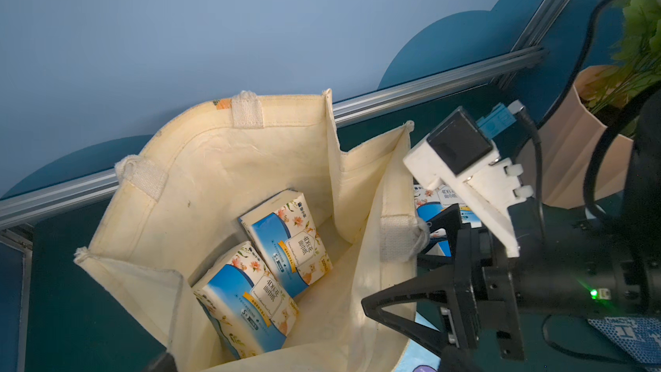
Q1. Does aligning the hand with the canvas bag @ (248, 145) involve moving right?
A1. no

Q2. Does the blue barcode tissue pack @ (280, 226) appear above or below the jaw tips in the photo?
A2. above

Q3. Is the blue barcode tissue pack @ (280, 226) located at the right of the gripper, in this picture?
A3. no

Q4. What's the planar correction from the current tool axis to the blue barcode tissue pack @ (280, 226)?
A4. left 3.6cm and down 10.5cm

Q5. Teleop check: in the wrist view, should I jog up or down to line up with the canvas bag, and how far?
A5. up 0.3cm

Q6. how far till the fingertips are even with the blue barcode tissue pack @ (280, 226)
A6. 24.1cm

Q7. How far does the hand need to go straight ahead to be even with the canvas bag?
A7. 23.1cm

